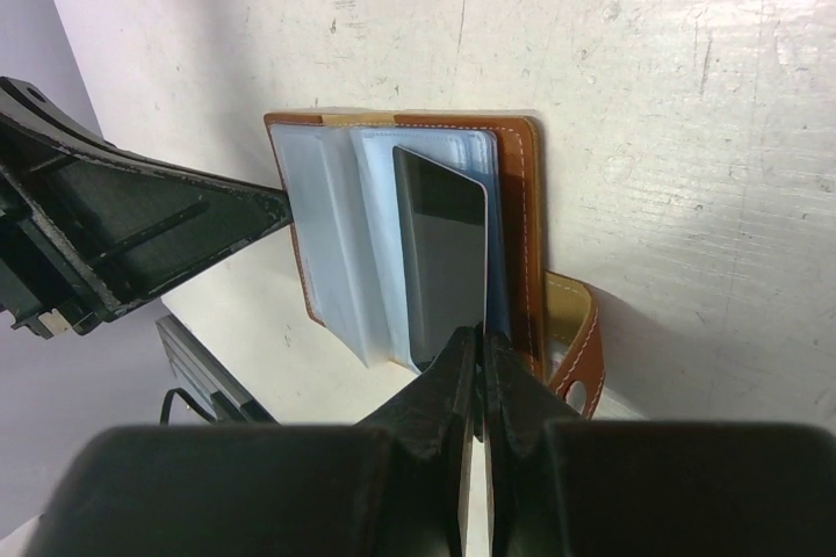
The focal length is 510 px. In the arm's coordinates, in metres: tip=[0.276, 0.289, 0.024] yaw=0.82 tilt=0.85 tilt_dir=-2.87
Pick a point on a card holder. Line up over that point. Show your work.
Card holder: at (552, 302)
Spot straight below the gripper: (516, 317)
Error right in the image ≈ 0.015 m
Error up in the image ≈ 0.013 m
Image right, in the arm's axes = (cos(yaw), sin(yaw)) = (cos(0.82), sin(0.82)) = (0.682, 0.731)
Image up, in the arm's axes = (-sin(yaw), cos(yaw)) = (-0.731, 0.682)
Move = error right × image right + error up × image up = 0.015 × (0.682, 0.731) + 0.013 × (-0.731, 0.682) = (0.001, 0.020) m
Goal = tip + move = (0.276, 0.289) + (0.001, 0.020) = (0.277, 0.309) m
Distance to move = √(0.001² + 0.020²) = 0.02002 m
Lined up already (within 0.02 m)? 0.02002 ≥ 0.02, so no
